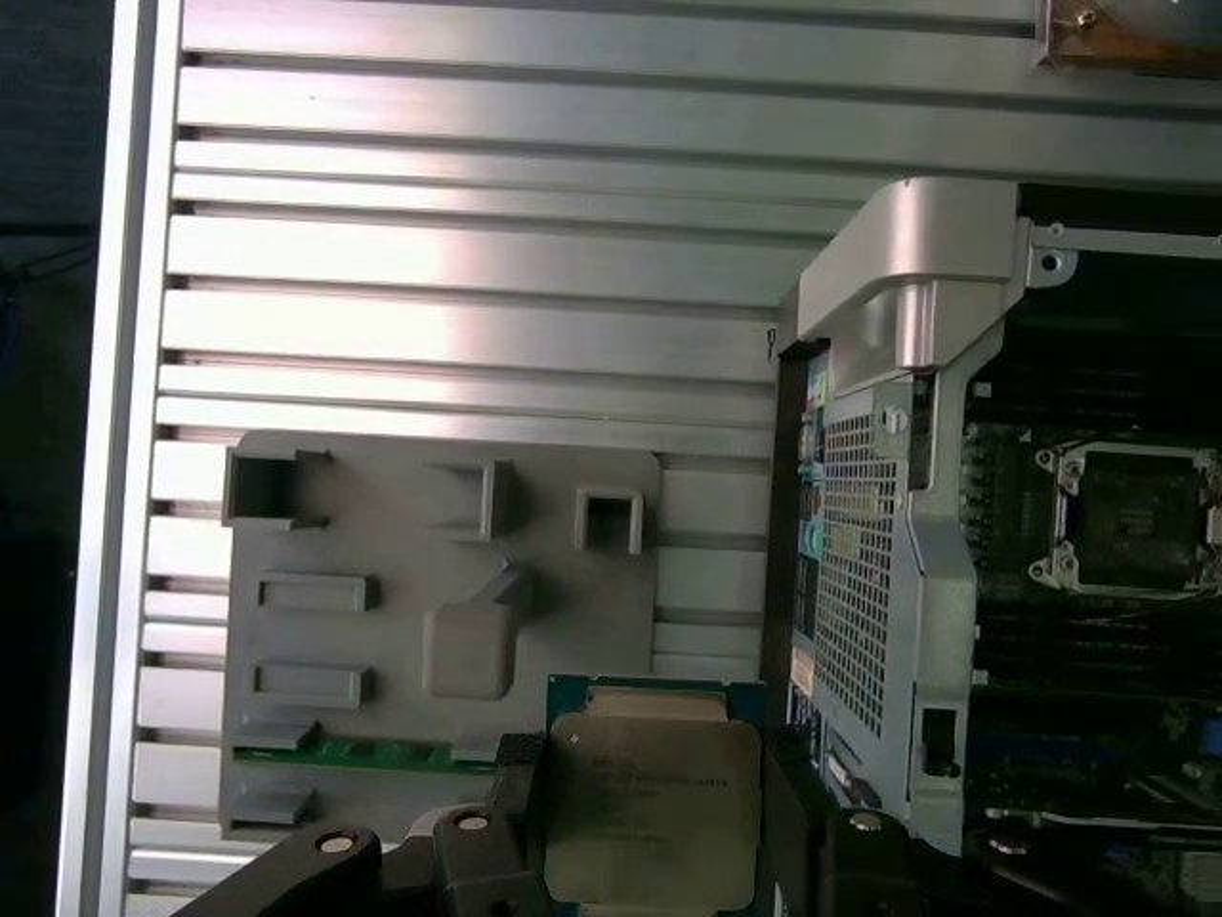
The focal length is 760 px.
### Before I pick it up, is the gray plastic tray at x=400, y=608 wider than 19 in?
no

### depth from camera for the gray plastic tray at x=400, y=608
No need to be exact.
approx. 15 in

